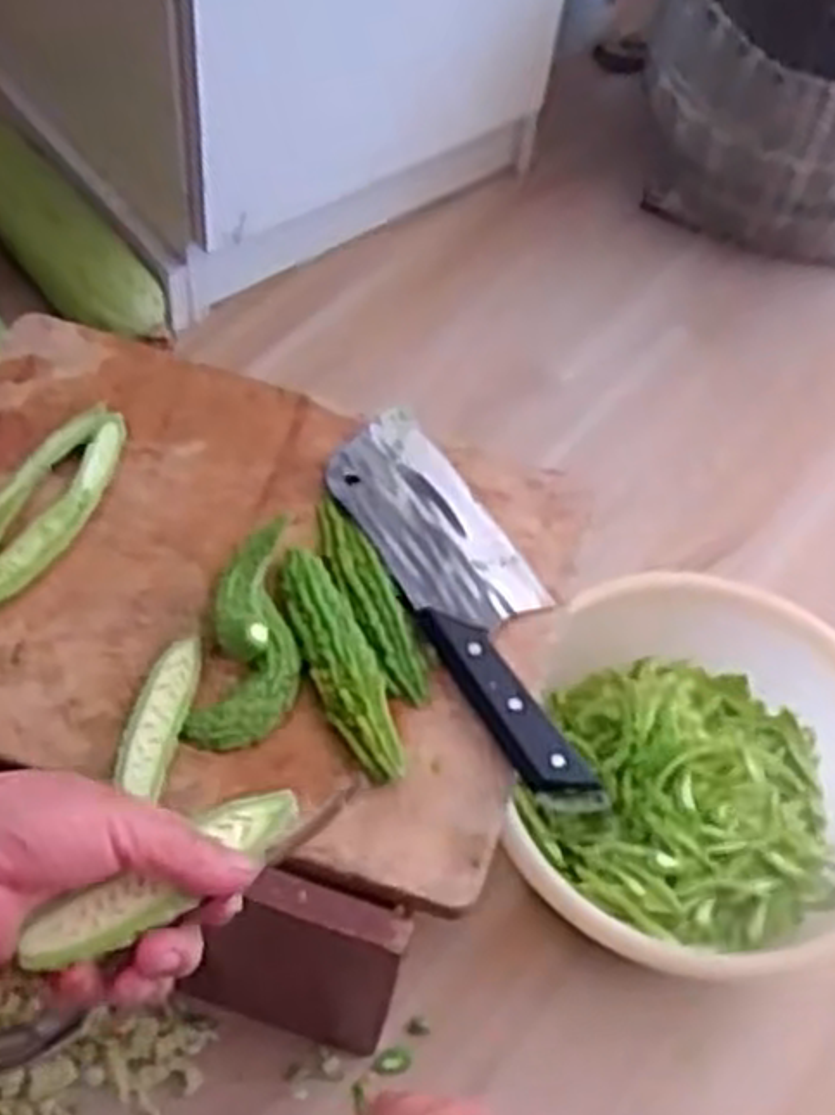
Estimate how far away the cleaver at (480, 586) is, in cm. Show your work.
Edges: (358, 430), (603, 798)
Real size ≈ 25.8 cm
Size in the image = sqrt((603 - 358)^2 + (798 - 430)^2) = 442 px
Focal length ≈ 1310 px
Distance = focal length * real size / size in the image = 1310 * 25.8 / 442 = 76.5 cm
